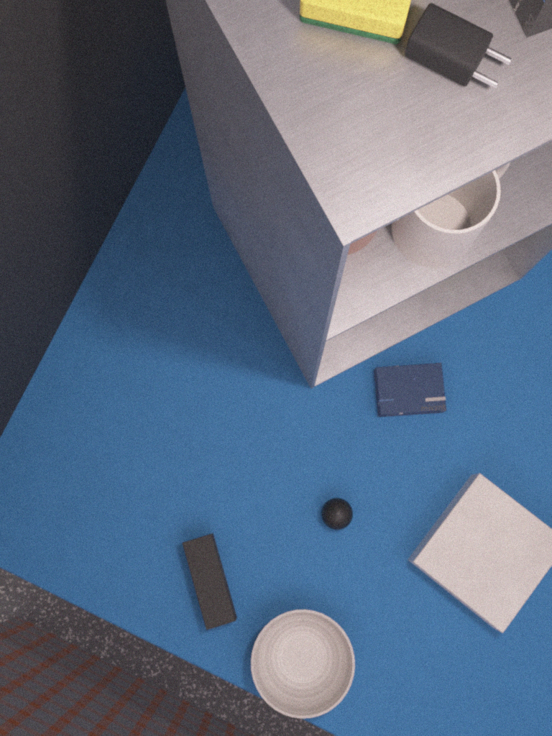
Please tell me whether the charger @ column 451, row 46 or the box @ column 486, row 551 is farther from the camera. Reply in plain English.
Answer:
The box is deeper.
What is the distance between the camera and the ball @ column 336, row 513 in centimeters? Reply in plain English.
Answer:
The depth is 107.7 centimeters.
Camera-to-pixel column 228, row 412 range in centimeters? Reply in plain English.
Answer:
114.4 centimeters.
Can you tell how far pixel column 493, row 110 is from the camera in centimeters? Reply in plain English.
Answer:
The depth is 54.4 centimeters.
